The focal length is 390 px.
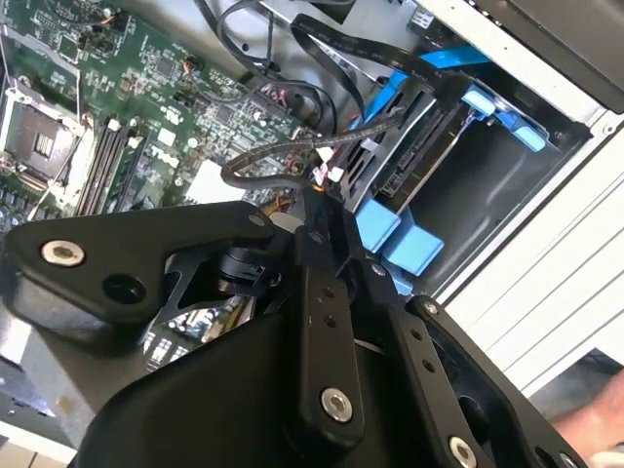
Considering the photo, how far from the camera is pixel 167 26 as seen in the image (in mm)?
315

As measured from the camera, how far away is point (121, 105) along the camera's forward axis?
335mm

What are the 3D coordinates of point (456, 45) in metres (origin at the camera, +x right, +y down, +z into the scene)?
(0.067, -0.086, 0.176)

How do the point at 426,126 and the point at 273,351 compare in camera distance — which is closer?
the point at 273,351

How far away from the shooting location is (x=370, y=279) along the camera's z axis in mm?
118

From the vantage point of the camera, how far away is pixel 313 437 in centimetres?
6.0

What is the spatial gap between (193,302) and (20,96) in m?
0.345

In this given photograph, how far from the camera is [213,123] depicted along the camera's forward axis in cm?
33.5

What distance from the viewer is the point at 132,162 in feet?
1.141

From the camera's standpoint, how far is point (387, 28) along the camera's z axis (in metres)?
0.221

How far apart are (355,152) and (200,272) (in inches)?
7.58

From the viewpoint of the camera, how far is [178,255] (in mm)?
89

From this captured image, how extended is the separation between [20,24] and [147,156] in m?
0.139

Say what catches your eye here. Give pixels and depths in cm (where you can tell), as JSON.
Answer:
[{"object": "black wire", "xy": [278, 148]}, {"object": "disk", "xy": [414, 157], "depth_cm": 20.3}]

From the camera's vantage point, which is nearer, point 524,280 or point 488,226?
point 488,226

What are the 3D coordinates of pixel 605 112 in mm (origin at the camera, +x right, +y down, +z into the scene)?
(131, -53, 169)

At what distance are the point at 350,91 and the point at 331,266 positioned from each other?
157mm

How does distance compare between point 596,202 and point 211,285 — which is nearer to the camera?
point 211,285
